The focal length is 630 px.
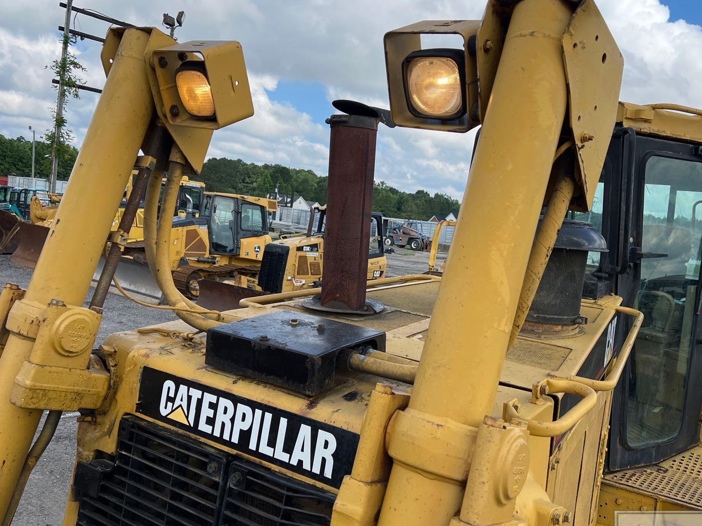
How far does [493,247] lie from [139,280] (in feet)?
42.4

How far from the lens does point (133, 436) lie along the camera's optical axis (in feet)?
6.88

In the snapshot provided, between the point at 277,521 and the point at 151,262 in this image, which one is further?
the point at 151,262

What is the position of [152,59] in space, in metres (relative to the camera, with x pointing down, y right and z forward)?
(-0.71, -0.69, 2.19)

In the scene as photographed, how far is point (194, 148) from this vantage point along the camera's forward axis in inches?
93.9

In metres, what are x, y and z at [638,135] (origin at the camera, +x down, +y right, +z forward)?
(-0.67, 1.51, 3.21)

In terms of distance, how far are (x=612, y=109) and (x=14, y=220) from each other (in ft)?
63.0

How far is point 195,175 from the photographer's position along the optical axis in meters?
2.38

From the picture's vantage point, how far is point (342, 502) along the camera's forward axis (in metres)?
1.41

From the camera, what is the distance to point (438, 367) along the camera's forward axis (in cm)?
140

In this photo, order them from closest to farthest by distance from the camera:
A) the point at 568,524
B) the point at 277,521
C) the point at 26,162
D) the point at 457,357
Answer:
1. the point at 457,357
2. the point at 277,521
3. the point at 568,524
4. the point at 26,162

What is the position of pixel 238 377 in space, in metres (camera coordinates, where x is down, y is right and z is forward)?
(0.35, -0.34, 1.95)

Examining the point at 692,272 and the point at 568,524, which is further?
the point at 692,272

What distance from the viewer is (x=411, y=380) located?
1.74 metres

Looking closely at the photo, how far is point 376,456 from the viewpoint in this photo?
1.41 meters

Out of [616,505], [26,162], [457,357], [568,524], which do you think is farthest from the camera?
[26,162]

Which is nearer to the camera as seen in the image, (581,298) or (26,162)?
(581,298)

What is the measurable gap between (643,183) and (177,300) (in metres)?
2.43

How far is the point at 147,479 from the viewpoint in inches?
80.8

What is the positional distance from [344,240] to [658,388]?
2124 mm

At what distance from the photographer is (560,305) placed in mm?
2600

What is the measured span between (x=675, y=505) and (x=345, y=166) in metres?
2.34

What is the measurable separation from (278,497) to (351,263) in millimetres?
1149
